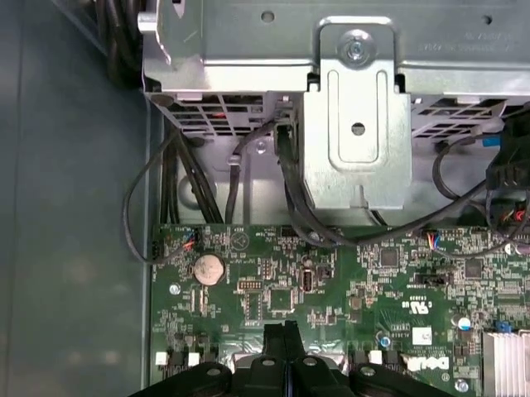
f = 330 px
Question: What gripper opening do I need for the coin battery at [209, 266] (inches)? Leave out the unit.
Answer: 0.8

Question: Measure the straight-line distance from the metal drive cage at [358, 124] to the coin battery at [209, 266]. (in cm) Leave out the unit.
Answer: 13.1

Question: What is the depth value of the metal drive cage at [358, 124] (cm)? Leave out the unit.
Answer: 14.8

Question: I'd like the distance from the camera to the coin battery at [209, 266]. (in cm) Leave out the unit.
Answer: 21.8

